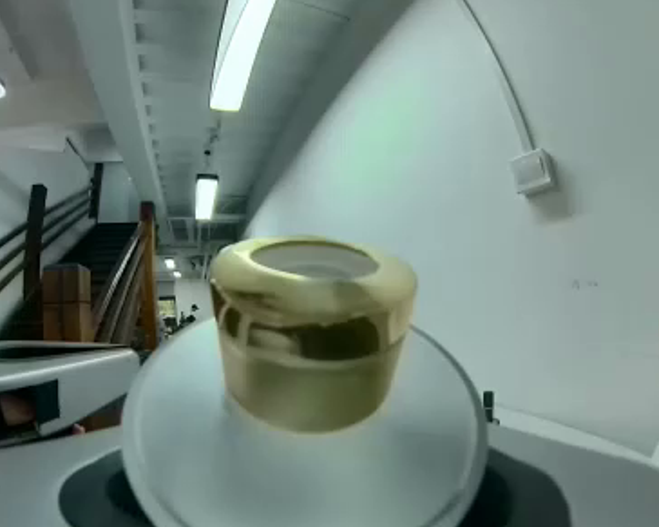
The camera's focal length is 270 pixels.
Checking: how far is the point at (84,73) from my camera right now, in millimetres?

1951 mm or so.

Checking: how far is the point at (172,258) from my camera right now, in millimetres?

3797 mm or so.

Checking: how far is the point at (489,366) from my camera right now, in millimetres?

680 mm or so.

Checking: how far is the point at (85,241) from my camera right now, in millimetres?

3061 mm or so.

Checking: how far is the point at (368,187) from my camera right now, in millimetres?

1167 mm or so.

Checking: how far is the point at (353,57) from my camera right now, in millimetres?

1198 mm or so.

